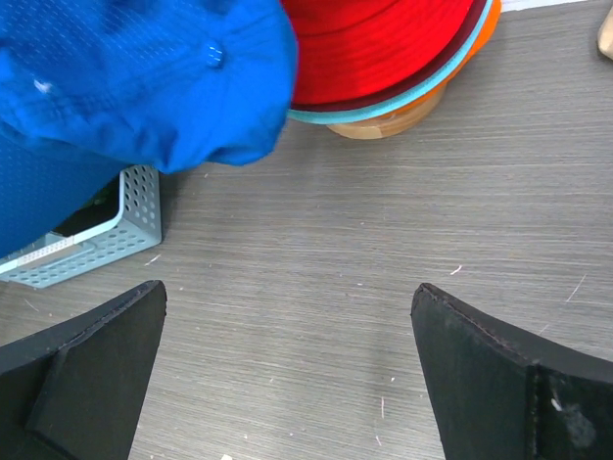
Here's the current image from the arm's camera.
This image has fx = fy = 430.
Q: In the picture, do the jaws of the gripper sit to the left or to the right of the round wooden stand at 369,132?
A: Left
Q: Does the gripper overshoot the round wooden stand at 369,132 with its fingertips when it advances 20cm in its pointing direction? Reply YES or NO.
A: NO
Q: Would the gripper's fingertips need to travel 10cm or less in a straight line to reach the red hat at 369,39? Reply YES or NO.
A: NO
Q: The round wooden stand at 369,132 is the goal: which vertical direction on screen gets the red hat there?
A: Down
